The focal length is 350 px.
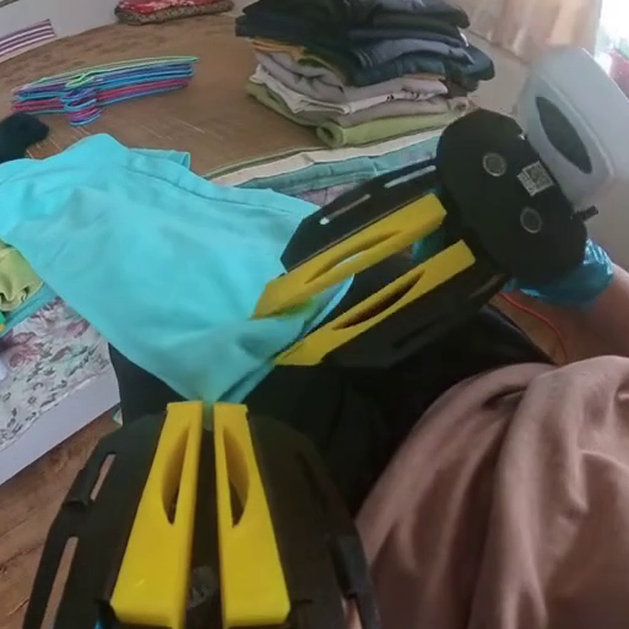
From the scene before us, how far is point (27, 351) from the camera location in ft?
1.289

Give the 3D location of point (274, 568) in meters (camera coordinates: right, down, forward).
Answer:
(-0.005, 0.051, 0.058)

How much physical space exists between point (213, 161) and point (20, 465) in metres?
0.829

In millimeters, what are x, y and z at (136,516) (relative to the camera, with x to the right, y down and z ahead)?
(-38, 45, 61)

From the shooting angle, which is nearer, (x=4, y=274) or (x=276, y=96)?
(x=4, y=274)

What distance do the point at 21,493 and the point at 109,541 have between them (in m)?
0.993

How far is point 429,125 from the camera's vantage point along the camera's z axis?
0.916m

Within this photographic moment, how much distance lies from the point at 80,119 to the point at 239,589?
2.974 feet

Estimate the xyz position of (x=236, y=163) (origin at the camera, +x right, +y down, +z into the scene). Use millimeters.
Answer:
(-119, -264, 575)

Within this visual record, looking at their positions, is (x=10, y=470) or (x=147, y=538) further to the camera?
(x=10, y=470)

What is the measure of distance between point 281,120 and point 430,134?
0.442 m

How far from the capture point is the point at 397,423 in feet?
0.879

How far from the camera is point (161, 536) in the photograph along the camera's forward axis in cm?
5.9

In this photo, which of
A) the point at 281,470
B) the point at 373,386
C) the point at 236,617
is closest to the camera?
the point at 236,617

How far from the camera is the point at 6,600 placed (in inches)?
16.55

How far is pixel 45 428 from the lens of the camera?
22.15 inches

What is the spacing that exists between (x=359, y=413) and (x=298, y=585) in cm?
21.8

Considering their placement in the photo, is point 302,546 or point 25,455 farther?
point 25,455

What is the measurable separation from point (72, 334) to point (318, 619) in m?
0.555

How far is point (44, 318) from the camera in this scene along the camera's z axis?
1.279 feet

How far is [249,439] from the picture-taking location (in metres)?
0.093

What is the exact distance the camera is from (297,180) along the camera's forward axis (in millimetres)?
624

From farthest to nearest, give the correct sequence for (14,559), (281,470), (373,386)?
(14,559) > (373,386) > (281,470)
